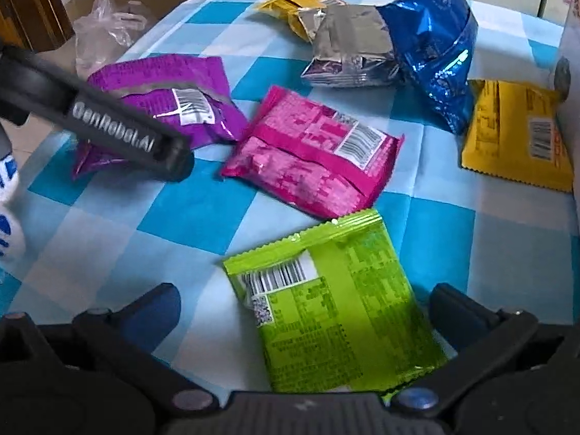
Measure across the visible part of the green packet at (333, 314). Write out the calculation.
Real span ≈ 5.6 cm
Endpoints: (262, 344), (408, 283)
Span in pixels = √((408 - 262)² + (344 - 283)²) = 158 px
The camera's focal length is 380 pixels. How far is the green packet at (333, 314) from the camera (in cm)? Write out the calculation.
Distance = focal length · real span / span in pixels = 380 · 5.6 / 158 = 13.5 cm
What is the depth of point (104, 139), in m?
0.115
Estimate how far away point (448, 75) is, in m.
0.185
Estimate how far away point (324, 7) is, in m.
0.289
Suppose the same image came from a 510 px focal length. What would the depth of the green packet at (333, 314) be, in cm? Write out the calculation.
Distance = focal length · real span / span in pixels = 510 · 5.6 / 158 = 18.1 cm
